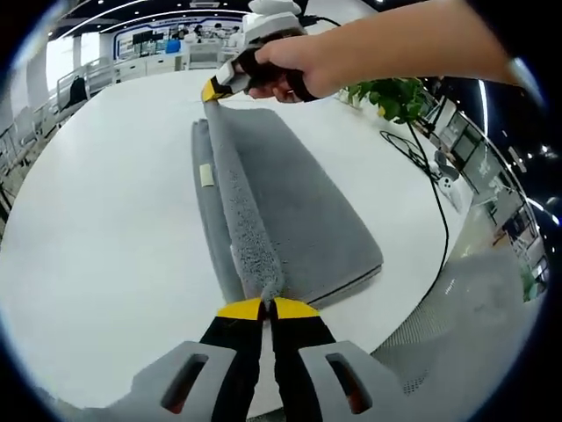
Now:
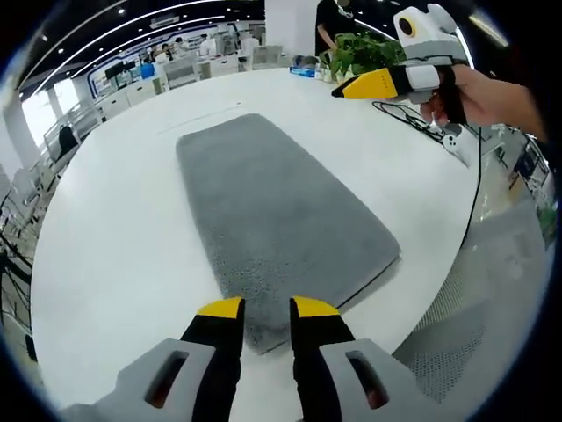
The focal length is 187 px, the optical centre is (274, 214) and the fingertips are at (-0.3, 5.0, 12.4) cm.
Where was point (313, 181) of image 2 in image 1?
[314, 182]
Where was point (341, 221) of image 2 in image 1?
[333, 222]
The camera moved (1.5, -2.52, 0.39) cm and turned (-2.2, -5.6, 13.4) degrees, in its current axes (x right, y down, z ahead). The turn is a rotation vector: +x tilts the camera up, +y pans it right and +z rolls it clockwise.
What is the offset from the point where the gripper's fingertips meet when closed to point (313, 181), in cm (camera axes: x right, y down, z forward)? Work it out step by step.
In image 1: (314, 182)
Lens distortion: small
With the camera's turn undone = (314, 182) rotated by (2.2, 5.6, -13.4) degrees = (324, 163)
Shift in y = 163 - 181 = -18 px
Pixels from centre = 163 - 214 = -51 px
Depth = (focal length * move down - pixels from centre * move ahead) / shift = (187 * (-2.52) - (-51) * 0.39) / (-18) = (-471.24 - (-19.89)) / (-18) = -451.35 / (-18) = 25.1 cm
Right of the camera ~ 5.4 cm
Down from the camera ~ -4.5 cm
From the fingertips = (right, down, depth) - fingertips = (5.4, -4.5, 25.1) - (-0.3, 5.0, 12.4) = (5.7, -9.5, 12.7) cm
Between the fingers? no
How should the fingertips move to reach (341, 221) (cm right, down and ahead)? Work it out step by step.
In image 1: (333, 222)
Lens distortion: small
With the camera's turn undone = (333, 222) rotated by (2.2, 5.6, -13.4) degrees = (353, 198)
Shift in y = 198 - 221 = -23 px
Pixels from centre = 198 - 214 = -16 px
Depth = (focal length * move down - pixels from centre * move ahead) / shift = (187 * (-2.52) - (-16) * 0.39) / (-23) = (-471.24 - (-6.24)) / (-23) = -465 / (-23) = 20.2 cm
Right of the camera ~ 7.5 cm
Down from the camera ~ 0.8 cm
From the fingertips = (right, down, depth) - fingertips = (7.5, 0.8, 20.2) - (-0.3, 5.0, 12.4) = (7.8, -4.2, 7.8) cm
Between the fingers? no
